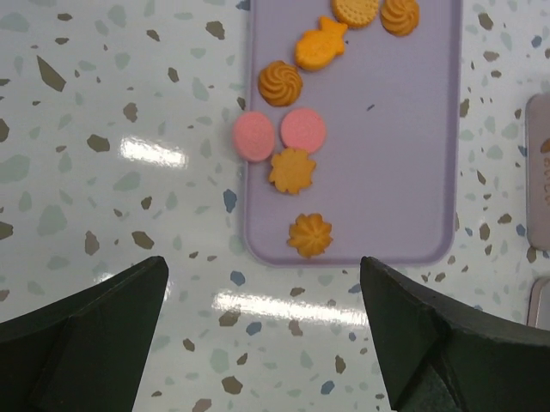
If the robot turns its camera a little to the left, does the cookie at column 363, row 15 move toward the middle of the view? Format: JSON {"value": "no"}
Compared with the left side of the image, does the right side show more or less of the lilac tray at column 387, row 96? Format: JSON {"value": "more"}
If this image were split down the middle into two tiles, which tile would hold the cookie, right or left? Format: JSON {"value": "right"}
